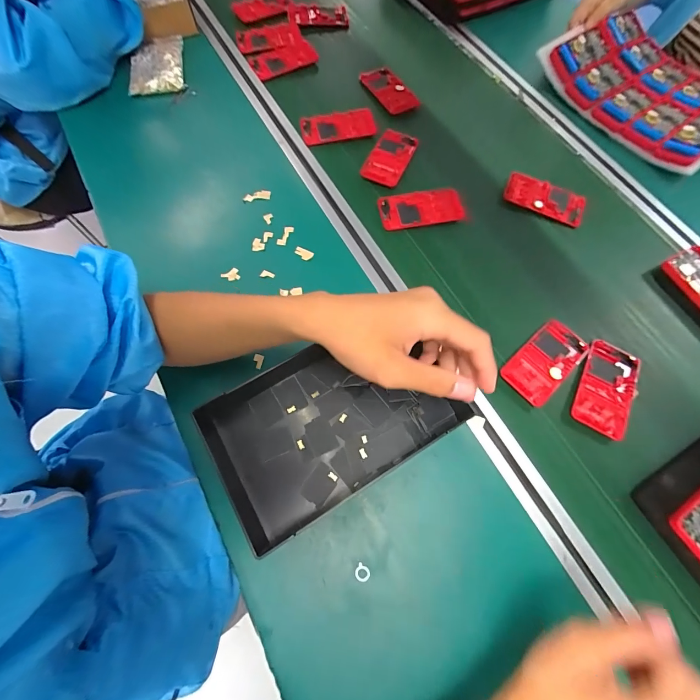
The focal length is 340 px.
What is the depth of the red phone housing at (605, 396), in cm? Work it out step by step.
Edges: (618, 347), (594, 431)
True size ≈ 10.8 cm
Apparent size = sqrt((618 - 594)^2 + (431 - 347)^2) = 87 px
Depth = focal length * true size / apparent size = 340 * 10.8 / 87 = 42.2 cm
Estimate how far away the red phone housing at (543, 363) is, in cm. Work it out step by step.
Edges: (573, 332), (517, 393)
True size ≈ 10.6 cm
Apparent size = sqrt((573 - 517)^2 + (393 - 332)^2) = 83 px
Depth = focal length * true size / apparent size = 340 * 10.6 / 83 = 43.4 cm
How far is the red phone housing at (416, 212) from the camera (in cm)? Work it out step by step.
Edges: (379, 215), (462, 203)
True size ≈ 12.9 cm
Apparent size = sqrt((462 - 379)^2 + (215 - 203)^2) = 84 px
Depth = focal length * true size / apparent size = 340 * 12.9 / 84 = 52.2 cm
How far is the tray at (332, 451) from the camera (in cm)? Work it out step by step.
Edges: (253, 553), (472, 408)
True size ≈ 30.6 cm
Apparent size = sqrt((472 - 253)^2 + (553 - 408)^2) = 263 px
Depth = focal length * true size / apparent size = 340 * 30.6 / 263 = 39.6 cm
